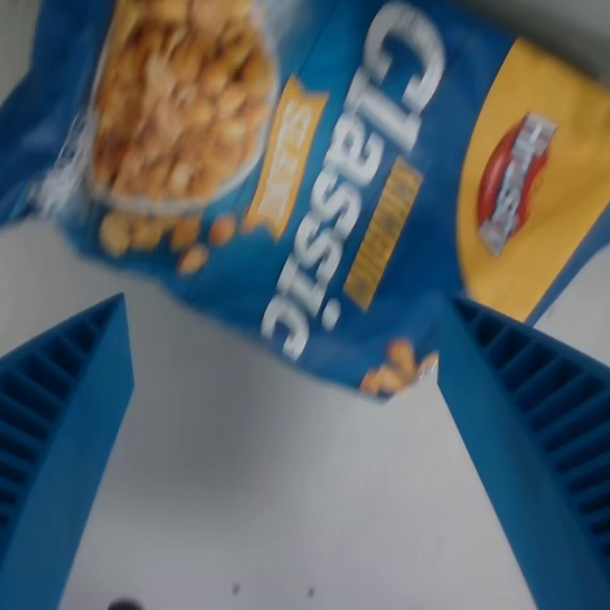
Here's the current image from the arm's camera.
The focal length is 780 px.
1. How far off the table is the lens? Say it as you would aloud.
Twenty-nine centimetres.
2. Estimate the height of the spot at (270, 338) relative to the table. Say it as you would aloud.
Two centimetres.
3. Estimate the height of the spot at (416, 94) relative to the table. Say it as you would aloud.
Two centimetres.
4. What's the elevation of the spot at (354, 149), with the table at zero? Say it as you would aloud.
Two centimetres.
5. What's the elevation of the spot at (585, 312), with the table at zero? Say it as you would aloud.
Zero centimetres.
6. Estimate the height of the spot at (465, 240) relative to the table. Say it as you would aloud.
Three centimetres.
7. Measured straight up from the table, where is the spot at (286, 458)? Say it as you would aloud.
Zero centimetres.
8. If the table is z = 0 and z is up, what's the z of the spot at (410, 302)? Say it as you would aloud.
Three centimetres.
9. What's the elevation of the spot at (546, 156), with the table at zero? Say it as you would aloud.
Three centimetres.
